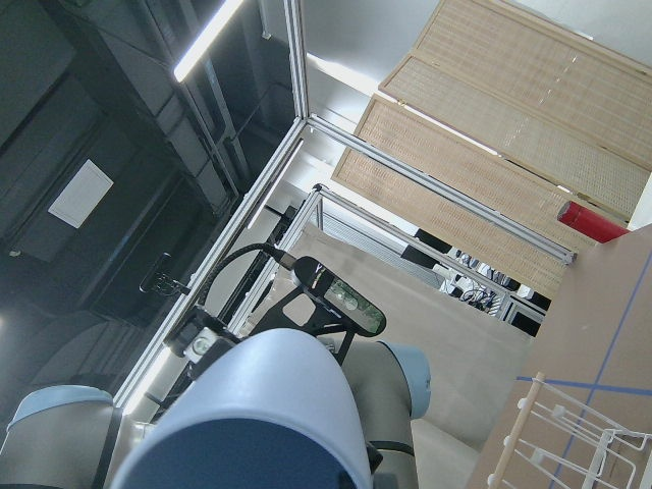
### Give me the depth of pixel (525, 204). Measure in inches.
68.6 in

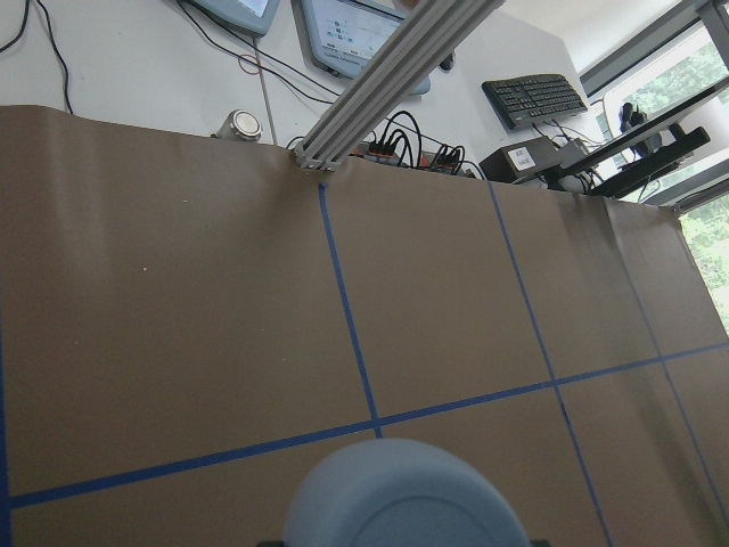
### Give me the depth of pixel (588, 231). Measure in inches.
46.3 in

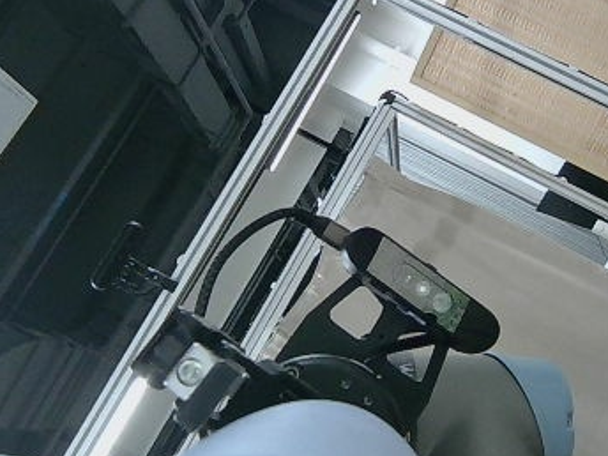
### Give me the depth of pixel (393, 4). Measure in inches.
56.8 in

